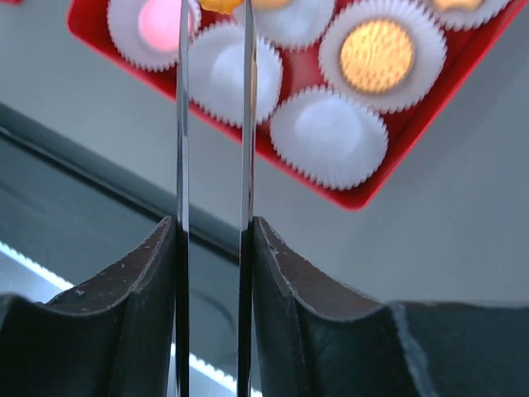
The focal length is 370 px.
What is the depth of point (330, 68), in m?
0.260
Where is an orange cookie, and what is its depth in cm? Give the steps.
Pixel: (375, 54)
Endpoints: (340, 56), (413, 56)
Size in the image = 413 - 340 = 73 px
Actual size: about 4.8 cm
Depth = focal length * actual size / size in the image = 370 * 4.8 / 73 = 24.3 cm
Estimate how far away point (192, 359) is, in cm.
37.6
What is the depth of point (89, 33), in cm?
28.4
